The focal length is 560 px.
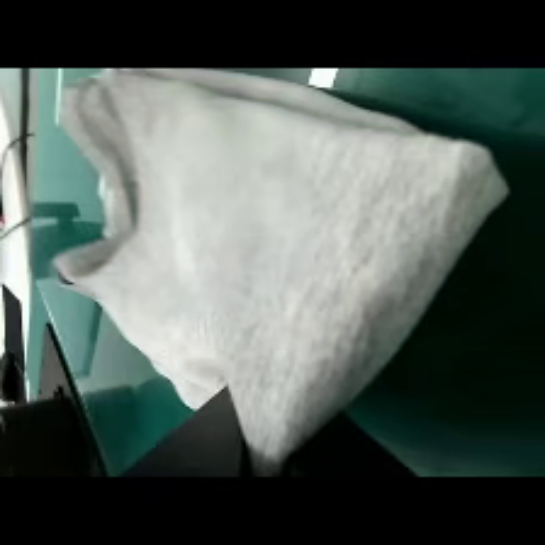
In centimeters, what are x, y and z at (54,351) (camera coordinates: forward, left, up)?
(60.5, 19.7, -5.3)

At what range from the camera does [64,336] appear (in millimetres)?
536

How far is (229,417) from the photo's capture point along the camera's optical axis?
0.132 metres

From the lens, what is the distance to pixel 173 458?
0.111 meters

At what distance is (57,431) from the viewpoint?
57.4 cm

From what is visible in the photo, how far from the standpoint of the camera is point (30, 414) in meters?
0.578

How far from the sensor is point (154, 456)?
110 mm

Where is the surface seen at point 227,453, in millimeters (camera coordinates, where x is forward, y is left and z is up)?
(116, 2, -31)

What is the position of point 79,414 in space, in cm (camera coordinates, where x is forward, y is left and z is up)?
(58.1, 16.4, -11.7)

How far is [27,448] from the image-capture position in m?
0.555

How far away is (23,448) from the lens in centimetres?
55.4

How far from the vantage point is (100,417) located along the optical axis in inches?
18.81
